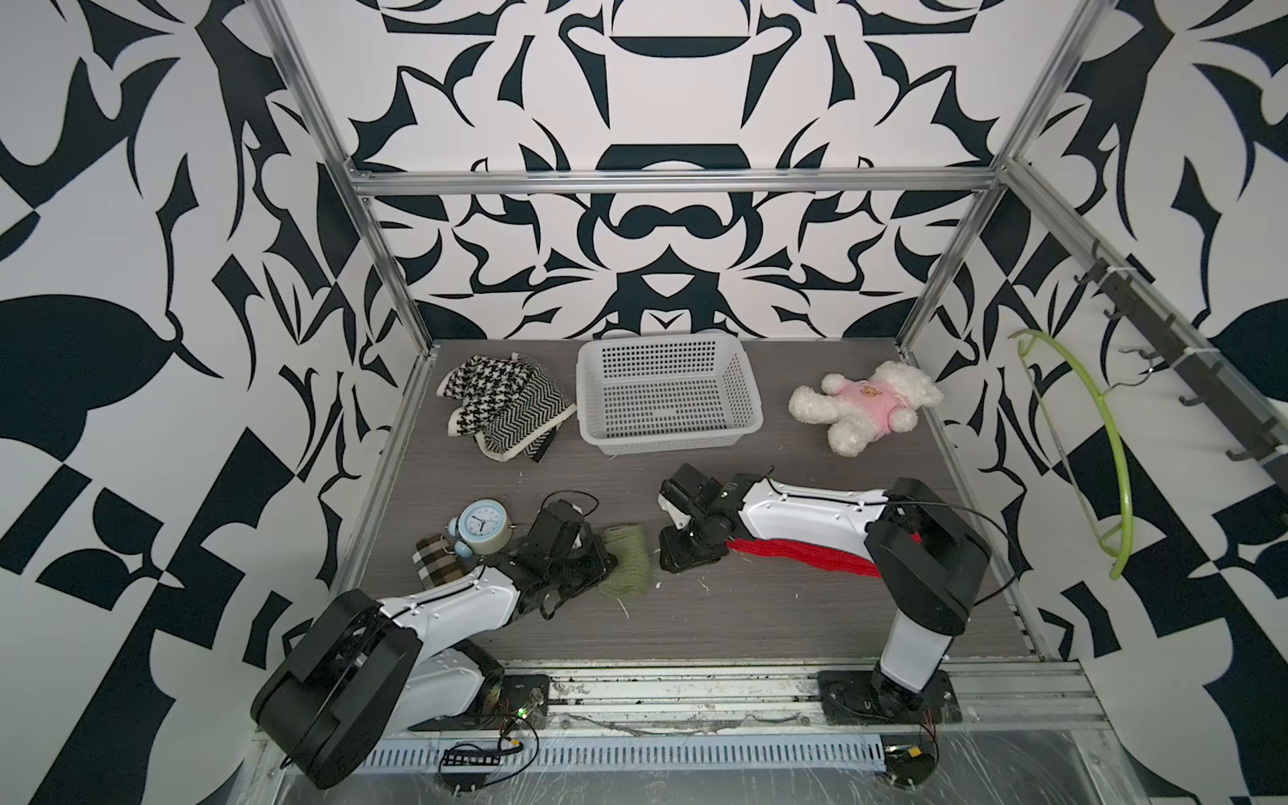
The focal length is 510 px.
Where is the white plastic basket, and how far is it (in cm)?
(638, 392), 112.0 cm
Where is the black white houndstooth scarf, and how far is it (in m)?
(509, 404), 0.967 m
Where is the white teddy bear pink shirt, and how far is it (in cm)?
(857, 412), 100.6 cm
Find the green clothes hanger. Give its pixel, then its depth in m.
(1104, 540), 0.686 m
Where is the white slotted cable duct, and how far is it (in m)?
(422, 755), 0.714 m
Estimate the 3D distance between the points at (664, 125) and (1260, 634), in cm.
102.6
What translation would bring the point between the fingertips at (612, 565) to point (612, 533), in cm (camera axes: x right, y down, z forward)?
0.0, -6.1, -1.9
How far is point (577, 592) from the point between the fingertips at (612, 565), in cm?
10.0
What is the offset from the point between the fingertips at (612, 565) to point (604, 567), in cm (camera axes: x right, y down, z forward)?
-0.6, -3.4, -10.5
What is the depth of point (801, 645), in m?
0.815
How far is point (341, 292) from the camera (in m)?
0.944
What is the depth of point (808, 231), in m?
1.048
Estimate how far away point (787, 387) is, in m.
1.015
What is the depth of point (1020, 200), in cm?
86.3
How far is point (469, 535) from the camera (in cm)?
86.9
